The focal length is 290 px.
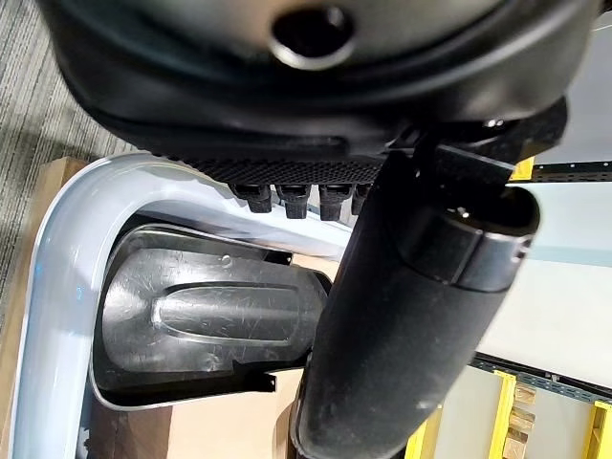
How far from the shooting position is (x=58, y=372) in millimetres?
146

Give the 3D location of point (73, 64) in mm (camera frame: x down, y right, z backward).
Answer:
(-28, -40, -45)

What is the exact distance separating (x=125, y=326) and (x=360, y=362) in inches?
9.21

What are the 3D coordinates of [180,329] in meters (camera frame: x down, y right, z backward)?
(0.078, -0.125, -0.255)

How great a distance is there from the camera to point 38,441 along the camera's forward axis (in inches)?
5.54

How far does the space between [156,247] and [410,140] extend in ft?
0.794

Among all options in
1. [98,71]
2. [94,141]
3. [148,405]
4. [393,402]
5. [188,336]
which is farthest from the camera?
[94,141]

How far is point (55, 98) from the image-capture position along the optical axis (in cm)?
43.2

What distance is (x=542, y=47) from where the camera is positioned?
0.039m

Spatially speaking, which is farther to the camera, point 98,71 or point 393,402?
point 393,402

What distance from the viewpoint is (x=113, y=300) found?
222 millimetres

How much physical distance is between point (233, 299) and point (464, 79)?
28.4cm

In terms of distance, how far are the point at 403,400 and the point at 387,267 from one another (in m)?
0.033

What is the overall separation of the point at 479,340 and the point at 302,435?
5.6 cm

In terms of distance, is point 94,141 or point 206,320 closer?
point 206,320

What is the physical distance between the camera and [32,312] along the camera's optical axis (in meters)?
0.151

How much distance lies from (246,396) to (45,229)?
9.12 inches

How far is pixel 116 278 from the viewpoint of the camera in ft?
0.730

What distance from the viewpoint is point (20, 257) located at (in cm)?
42.2

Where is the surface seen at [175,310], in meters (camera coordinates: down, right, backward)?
(0.060, -0.128, -0.252)

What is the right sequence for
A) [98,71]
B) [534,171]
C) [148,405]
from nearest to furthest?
[98,71] → [148,405] → [534,171]

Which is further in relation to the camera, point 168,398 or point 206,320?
point 206,320

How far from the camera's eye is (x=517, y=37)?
0.124 feet
